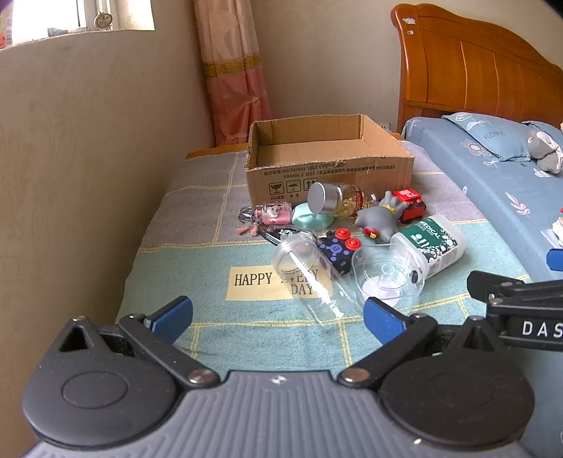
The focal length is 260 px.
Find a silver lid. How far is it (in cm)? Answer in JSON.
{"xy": [323, 194], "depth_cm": 30.9}
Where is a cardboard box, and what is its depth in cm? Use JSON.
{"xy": [292, 153], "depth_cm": 51.6}
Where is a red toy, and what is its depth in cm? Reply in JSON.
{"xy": [417, 207], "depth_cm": 34.1}
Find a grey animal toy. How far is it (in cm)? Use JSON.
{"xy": [378, 221], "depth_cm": 30.5}
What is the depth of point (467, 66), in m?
0.87
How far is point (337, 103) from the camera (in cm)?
123.4
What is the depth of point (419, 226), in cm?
28.6
